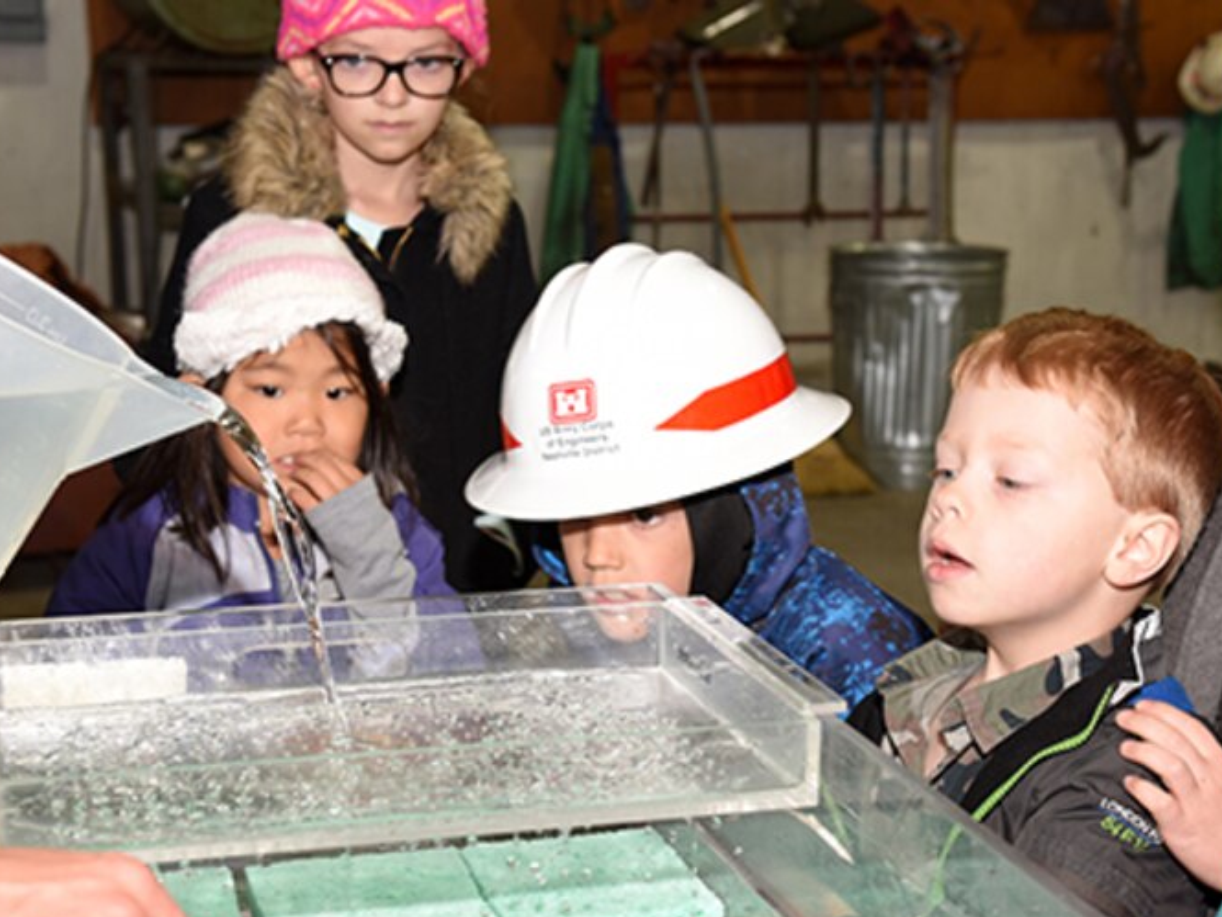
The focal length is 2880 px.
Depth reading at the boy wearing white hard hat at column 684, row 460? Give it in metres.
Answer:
2.59 meters
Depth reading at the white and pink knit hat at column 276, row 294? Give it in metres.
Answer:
2.89 meters
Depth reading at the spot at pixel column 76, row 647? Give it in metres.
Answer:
2.13 meters
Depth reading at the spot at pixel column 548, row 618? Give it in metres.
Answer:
2.23 meters
